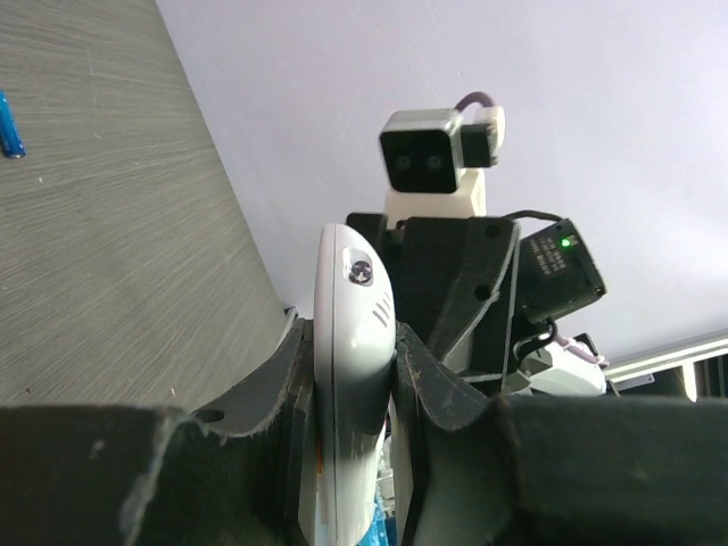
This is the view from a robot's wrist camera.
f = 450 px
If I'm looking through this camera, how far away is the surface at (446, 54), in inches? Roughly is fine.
approx. 26in
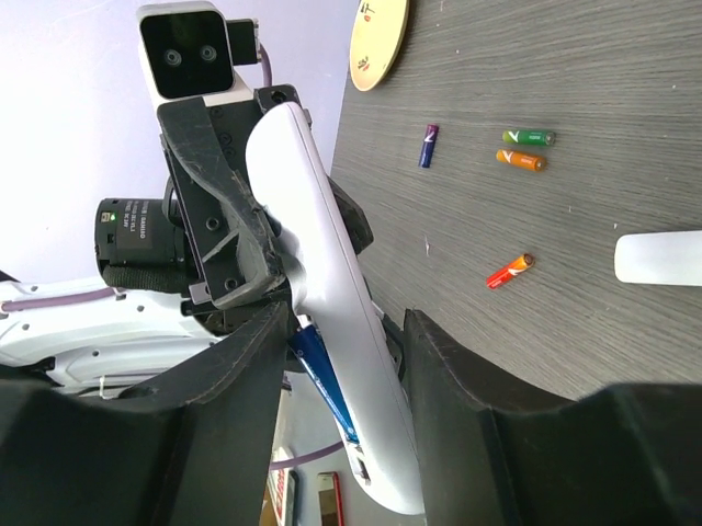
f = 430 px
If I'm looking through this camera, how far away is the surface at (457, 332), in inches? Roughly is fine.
approx. 15in
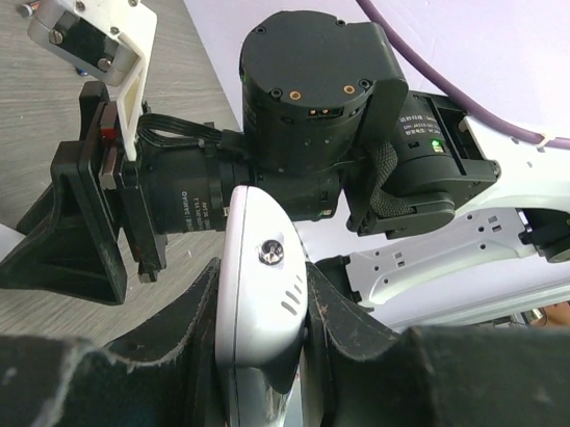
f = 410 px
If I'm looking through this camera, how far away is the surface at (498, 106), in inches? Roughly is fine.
approx. 28in
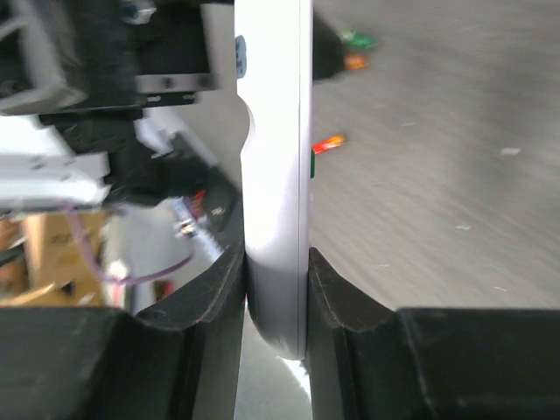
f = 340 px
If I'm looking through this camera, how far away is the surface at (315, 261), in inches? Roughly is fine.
approx. 5in
